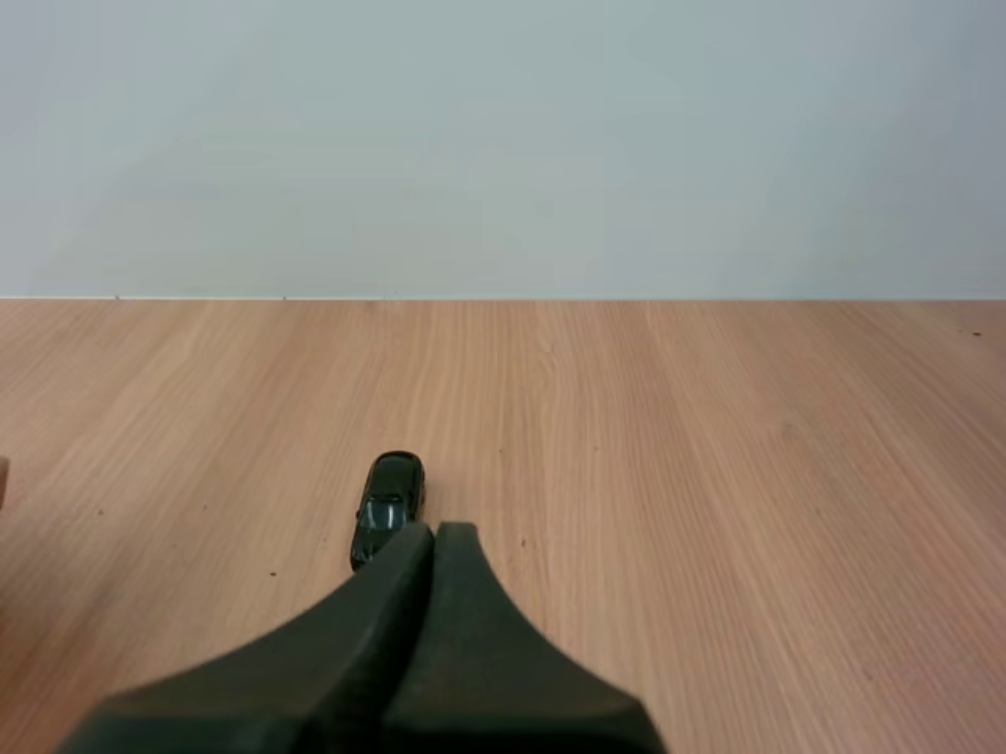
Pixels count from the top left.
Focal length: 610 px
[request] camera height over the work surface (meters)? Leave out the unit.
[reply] 0.224
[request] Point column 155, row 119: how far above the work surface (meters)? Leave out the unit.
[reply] 0.137
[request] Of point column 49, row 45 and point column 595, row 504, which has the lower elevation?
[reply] point column 595, row 504
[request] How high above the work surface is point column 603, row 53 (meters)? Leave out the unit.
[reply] 0.176
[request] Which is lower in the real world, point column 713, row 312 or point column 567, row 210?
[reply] point column 713, row 312
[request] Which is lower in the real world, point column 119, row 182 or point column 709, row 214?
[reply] point column 709, row 214
